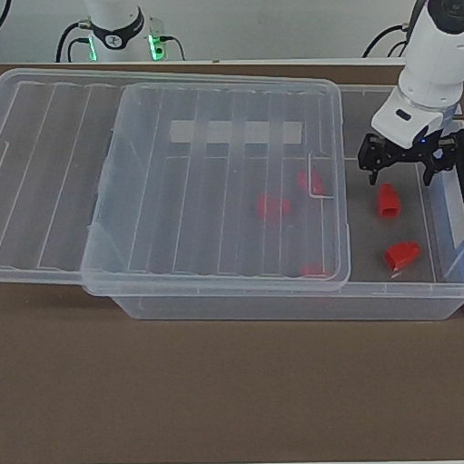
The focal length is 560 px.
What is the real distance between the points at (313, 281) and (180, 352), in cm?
27.5
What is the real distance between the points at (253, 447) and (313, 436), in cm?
8.7
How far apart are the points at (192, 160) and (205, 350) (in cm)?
30.0
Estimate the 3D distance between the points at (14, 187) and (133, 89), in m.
0.250
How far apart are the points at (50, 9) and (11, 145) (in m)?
1.151
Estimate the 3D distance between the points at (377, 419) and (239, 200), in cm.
38.2
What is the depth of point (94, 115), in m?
0.911
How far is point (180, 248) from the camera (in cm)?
77.7
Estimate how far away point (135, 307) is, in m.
0.906
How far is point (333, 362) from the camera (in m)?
0.867
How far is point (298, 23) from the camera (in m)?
1.947
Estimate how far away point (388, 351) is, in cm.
87.9
